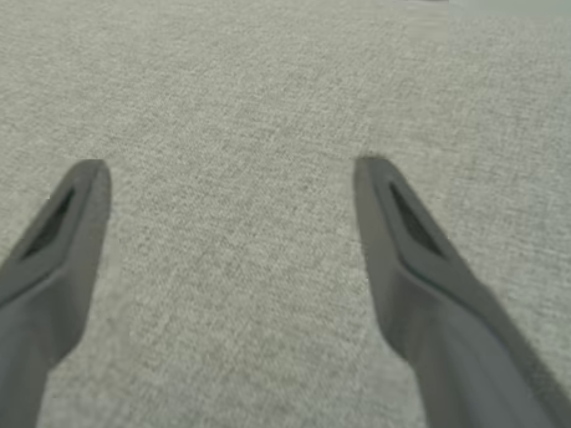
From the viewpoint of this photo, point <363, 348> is 5.6 in away.
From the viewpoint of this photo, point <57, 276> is 3.2 in away.
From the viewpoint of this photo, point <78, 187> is 3.8 in away.
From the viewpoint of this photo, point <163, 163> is 7.5 in away.
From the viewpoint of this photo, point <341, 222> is 6.7 in away.
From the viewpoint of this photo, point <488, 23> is 11.1 in away.
